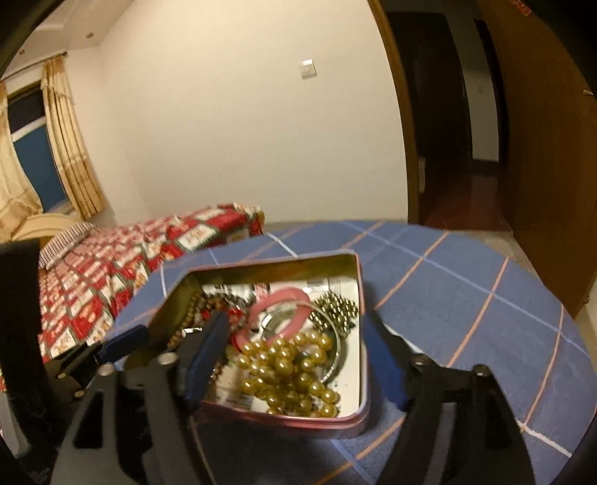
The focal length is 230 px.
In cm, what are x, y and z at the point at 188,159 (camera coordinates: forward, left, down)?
(147.6, 76.9, -70.7)

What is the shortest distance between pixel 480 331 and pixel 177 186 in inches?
78.00

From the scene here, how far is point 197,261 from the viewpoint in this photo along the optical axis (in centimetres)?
33.9

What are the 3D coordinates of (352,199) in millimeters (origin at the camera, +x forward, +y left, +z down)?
(1296, -358, -325)

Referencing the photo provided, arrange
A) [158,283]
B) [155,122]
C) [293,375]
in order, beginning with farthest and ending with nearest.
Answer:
[155,122] > [158,283] > [293,375]

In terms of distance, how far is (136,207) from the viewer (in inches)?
75.05

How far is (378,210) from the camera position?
1.28 m

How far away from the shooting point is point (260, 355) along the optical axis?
14.5 centimetres

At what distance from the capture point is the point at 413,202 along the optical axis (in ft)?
3.85

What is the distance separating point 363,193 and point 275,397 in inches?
50.57

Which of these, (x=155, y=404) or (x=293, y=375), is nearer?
(x=155, y=404)

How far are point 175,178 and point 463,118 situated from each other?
3067 millimetres

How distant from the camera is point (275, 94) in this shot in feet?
3.45

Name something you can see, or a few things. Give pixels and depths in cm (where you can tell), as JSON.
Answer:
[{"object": "pink bangle", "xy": [278, 300]}, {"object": "round table", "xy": [466, 298], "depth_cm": 16.0}, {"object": "red patterned quilt", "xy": [112, 261], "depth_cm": 48.2}, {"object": "gold bead bracelet", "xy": [289, 369]}, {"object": "open pink tin", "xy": [356, 376]}]

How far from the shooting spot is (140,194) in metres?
1.88

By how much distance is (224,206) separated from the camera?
0.64m

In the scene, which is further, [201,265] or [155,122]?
[155,122]

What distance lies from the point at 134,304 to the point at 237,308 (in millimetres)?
198
